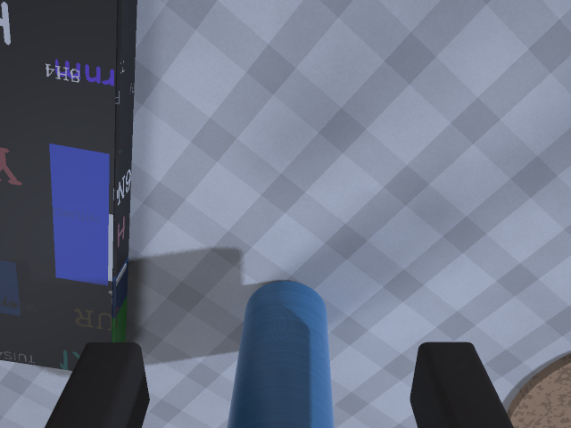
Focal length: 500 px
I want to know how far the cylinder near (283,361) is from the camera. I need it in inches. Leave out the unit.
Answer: 5.9
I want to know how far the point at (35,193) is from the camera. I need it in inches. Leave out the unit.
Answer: 6.2
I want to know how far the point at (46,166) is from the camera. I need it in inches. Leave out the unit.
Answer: 6.0
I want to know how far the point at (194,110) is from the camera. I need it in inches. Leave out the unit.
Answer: 6.2
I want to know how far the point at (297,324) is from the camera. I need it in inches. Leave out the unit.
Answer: 6.6
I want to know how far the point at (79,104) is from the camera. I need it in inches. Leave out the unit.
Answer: 5.6
